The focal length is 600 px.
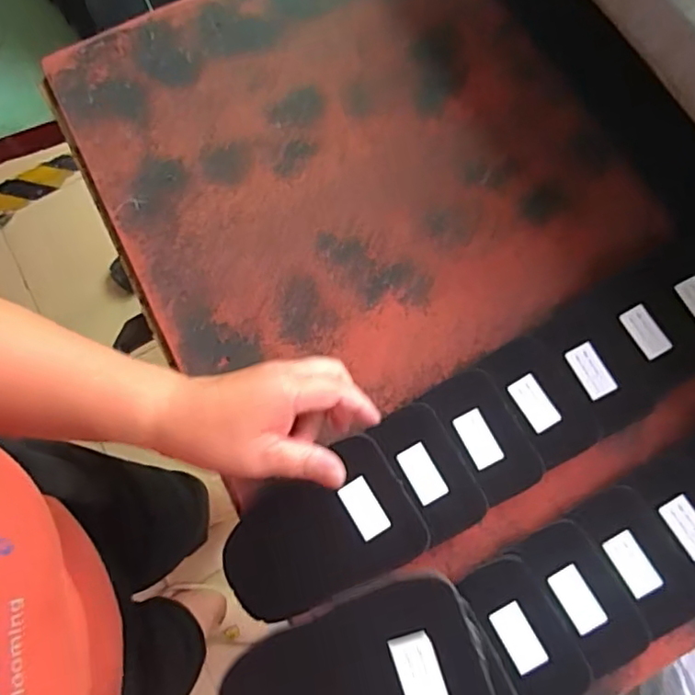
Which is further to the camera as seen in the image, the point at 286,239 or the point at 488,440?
the point at 286,239

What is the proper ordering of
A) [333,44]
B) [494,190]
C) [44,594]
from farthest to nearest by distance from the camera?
[333,44] → [494,190] → [44,594]

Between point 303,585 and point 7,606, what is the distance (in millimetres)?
219

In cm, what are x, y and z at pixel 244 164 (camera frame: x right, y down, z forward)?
(-9.5, -16.8, 54.9)

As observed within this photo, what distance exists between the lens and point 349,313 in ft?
1.648

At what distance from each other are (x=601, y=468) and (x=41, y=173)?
4.990 ft

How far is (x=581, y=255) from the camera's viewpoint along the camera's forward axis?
1.651 ft

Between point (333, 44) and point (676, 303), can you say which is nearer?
point (676, 303)

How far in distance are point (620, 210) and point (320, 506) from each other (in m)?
0.359

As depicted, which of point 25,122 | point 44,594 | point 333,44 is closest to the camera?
point 44,594

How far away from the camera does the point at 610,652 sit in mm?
404

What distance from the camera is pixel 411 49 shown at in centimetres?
58.1

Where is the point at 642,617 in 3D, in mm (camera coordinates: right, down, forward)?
(201, 184, 410)

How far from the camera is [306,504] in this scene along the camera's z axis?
0.447 m

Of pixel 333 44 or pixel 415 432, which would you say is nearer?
pixel 415 432

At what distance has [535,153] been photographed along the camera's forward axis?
54.2cm

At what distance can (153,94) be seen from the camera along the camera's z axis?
1.868 feet

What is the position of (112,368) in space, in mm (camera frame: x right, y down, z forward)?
(-148, 13, 377)

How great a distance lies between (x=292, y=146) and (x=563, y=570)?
420mm

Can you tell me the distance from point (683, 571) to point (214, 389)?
34.7 centimetres

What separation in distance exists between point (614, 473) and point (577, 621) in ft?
0.354

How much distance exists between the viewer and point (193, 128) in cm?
55.9

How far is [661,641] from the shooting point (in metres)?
0.416
